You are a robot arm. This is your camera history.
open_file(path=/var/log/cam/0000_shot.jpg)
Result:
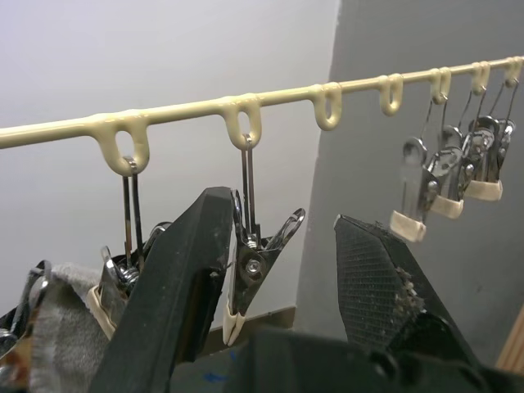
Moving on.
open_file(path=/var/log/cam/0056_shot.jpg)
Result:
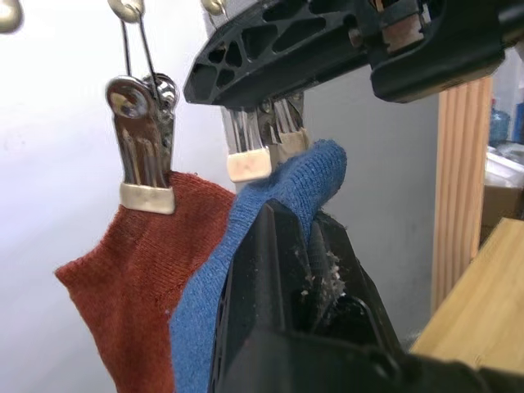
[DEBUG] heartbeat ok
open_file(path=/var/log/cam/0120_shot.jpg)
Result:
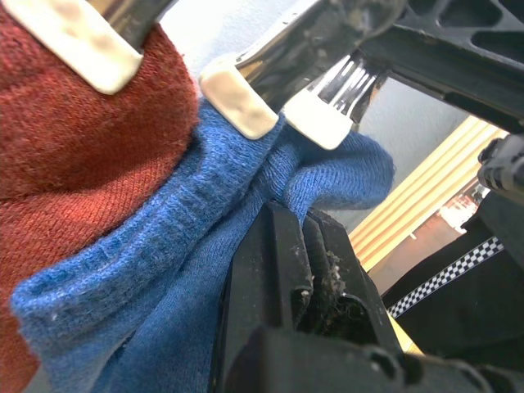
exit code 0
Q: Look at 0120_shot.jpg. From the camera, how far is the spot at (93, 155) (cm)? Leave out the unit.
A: 7.5
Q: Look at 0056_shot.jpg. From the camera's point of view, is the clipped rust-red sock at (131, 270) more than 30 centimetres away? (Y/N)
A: N
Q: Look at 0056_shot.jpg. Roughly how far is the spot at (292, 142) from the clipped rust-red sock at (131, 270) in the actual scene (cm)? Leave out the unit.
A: 8.3
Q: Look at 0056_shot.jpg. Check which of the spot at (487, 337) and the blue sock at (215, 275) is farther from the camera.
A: spot at (487, 337)
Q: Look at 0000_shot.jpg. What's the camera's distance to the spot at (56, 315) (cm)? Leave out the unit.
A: 12.9
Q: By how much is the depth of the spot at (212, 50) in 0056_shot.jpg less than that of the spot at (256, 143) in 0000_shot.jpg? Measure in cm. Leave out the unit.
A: 5.2
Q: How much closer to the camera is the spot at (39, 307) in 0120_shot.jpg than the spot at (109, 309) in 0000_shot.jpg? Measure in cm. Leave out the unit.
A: 5.1
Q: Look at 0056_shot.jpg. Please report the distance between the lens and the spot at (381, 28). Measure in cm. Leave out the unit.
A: 7.3
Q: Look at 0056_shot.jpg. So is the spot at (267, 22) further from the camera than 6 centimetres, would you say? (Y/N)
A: Y
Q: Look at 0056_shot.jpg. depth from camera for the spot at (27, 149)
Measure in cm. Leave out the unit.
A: 48.5
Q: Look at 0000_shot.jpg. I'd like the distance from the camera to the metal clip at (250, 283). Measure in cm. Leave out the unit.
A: 12.4
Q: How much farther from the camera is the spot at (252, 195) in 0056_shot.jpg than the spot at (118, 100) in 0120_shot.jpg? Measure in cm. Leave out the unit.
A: 3.9
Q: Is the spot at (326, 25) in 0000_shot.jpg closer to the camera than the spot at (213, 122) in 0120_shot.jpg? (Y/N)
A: N
